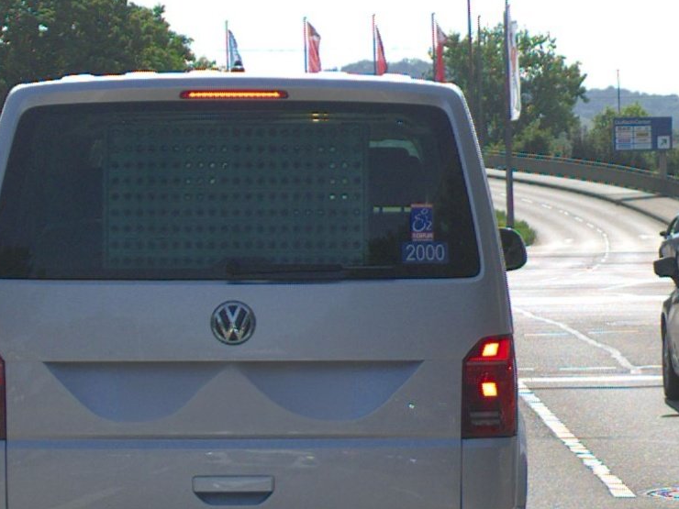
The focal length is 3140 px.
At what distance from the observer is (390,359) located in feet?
32.2

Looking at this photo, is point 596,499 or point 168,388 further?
point 596,499

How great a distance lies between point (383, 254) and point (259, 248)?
39 centimetres

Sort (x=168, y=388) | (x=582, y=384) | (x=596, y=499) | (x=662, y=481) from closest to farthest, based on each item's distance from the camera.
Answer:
(x=168, y=388) < (x=596, y=499) < (x=662, y=481) < (x=582, y=384)

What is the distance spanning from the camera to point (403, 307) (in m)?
9.82

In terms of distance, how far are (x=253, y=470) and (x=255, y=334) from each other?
1.51 feet

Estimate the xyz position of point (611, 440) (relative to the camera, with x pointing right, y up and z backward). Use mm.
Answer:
(1743, -1183, -20099)

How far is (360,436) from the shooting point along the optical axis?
32.2 feet

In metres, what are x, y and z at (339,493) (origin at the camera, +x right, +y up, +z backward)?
(0.00, -0.74, -9.79)

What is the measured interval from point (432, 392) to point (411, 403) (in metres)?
0.07

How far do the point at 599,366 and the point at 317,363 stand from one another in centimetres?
1793

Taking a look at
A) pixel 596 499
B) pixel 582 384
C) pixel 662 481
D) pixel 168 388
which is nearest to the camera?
pixel 168 388

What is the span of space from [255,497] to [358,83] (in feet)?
4.69

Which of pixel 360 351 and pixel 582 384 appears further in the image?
pixel 582 384

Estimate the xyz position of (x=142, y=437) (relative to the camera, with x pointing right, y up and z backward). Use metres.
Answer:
(-0.61, -0.57, -9.81)

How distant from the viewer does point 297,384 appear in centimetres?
984

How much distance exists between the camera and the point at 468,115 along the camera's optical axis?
995 cm

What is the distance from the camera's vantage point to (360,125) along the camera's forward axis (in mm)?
9902

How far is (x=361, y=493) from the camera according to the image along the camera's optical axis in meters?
9.79

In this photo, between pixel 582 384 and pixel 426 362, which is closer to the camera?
pixel 426 362

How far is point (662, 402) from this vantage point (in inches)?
926

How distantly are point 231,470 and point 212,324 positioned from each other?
459 mm

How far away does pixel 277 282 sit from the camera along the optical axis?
9838mm
